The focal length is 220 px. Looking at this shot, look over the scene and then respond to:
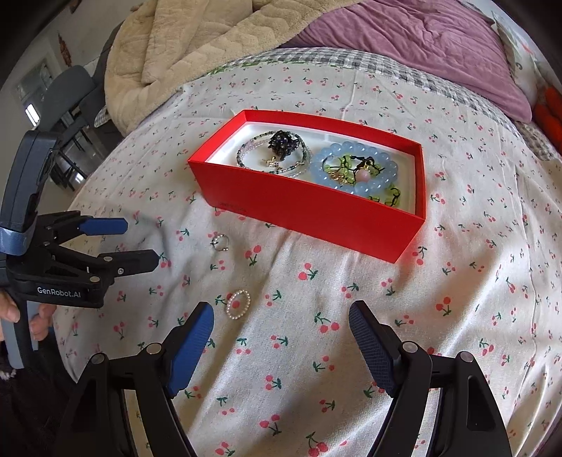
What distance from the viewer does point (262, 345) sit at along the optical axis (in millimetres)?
137

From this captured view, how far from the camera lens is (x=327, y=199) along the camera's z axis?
129 millimetres

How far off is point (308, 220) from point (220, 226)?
0.081 metres

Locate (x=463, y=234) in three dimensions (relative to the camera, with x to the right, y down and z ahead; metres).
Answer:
(0.166, -0.011, 0.147)

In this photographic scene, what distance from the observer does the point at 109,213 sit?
0.228 meters

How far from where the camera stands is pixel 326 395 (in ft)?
0.368

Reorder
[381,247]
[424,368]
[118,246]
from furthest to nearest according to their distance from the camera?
[118,246] > [381,247] > [424,368]

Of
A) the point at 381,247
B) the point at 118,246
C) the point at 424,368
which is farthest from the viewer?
the point at 118,246

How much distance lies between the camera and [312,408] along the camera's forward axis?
109 mm

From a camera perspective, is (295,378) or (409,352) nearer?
(409,352)

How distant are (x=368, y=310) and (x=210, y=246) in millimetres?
136

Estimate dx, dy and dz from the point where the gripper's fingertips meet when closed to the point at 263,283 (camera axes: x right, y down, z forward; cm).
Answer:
(-1.5, -1.0, 2.9)

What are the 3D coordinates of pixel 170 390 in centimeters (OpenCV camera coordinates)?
(-3.8, 4.9, 5.5)

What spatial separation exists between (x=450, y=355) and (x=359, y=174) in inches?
6.10

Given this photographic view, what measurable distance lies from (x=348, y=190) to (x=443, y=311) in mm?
112

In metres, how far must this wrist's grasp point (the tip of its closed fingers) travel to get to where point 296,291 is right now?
0.028

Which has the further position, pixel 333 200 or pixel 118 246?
pixel 118 246

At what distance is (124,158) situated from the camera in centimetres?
31.1

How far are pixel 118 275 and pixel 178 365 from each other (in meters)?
0.097

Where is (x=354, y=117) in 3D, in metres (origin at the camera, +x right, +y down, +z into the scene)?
(0.095, -0.171, 0.237)

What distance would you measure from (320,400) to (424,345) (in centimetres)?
7.6

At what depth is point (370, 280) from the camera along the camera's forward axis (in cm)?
15.0

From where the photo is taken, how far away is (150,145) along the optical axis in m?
0.300

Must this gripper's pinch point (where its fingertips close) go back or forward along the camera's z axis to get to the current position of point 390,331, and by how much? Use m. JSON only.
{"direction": "back", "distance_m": 0.048}

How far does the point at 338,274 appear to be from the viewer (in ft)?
0.514

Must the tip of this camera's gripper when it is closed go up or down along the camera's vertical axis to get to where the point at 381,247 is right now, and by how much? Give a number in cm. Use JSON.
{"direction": "up", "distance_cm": 3.6}
